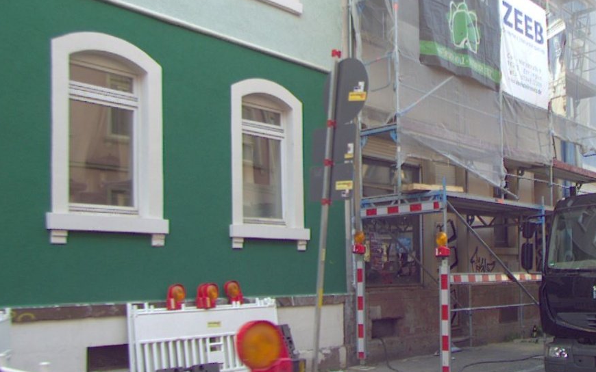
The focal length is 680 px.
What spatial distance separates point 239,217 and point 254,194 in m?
2.29

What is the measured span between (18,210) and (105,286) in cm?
119

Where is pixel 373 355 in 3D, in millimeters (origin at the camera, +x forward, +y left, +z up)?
(10342, -1178, -2536)

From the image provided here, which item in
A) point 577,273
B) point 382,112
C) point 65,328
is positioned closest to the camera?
point 65,328

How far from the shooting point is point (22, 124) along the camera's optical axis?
708cm

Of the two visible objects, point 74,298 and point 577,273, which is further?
point 577,273

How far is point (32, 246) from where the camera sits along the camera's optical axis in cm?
700

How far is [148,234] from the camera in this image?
26.0 ft

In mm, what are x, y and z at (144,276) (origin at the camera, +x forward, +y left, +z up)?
(7846, 1741, -1001)

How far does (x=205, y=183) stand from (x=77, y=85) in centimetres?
181

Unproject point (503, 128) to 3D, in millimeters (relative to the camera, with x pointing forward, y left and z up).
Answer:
(11983, -3651, 986)

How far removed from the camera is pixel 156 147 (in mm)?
8148

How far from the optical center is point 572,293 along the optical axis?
8064mm

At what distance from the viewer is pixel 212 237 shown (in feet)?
28.1

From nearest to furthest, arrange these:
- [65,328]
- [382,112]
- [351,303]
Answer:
[65,328], [351,303], [382,112]

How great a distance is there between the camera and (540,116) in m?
15.5

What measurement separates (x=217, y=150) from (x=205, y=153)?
201 mm

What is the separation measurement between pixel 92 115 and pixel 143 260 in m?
1.91

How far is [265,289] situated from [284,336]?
72 cm

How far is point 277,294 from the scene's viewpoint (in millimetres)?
9163

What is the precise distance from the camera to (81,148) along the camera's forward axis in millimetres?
8555

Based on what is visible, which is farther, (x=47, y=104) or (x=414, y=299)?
(x=414, y=299)

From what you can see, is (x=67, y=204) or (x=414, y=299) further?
(x=414, y=299)
